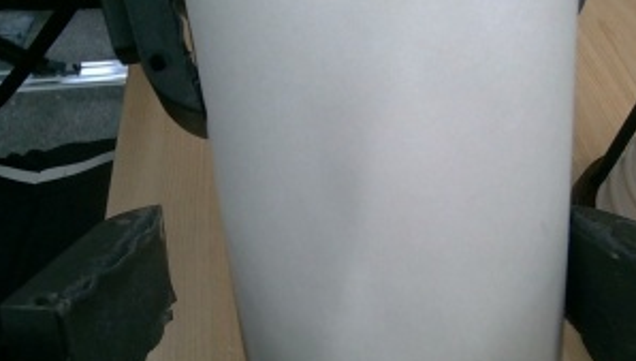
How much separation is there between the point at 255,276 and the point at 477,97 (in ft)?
0.126

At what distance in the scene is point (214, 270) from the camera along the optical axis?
22.5cm

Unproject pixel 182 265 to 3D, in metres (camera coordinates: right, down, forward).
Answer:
(-0.066, 0.042, 0.226)

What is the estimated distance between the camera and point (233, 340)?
0.205 meters

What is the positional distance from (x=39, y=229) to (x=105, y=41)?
3.488 ft

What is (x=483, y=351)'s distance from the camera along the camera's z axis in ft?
0.214

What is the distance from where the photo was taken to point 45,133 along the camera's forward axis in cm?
103.6

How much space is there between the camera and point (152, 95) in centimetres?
29.9

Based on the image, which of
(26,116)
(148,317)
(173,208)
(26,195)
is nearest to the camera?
(148,317)

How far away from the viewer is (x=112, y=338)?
6.9 centimetres

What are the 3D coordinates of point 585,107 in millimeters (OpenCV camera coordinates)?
(171, -46, 295)

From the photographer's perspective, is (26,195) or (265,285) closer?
(265,285)

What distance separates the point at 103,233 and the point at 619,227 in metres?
0.089

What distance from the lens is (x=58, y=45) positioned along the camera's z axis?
1.208 meters

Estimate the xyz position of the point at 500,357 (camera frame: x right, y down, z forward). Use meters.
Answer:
(0.027, 0.026, 0.067)

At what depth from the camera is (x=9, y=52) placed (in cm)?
110.2

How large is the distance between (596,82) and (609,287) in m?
0.288

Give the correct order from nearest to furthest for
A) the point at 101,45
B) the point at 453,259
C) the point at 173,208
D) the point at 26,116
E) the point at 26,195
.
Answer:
the point at 453,259 → the point at 173,208 → the point at 26,195 → the point at 26,116 → the point at 101,45

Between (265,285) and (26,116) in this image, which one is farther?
(26,116)

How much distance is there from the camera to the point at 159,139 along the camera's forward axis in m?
0.275

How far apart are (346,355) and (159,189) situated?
0.211 m

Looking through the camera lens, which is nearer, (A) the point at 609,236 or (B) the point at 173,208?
(A) the point at 609,236
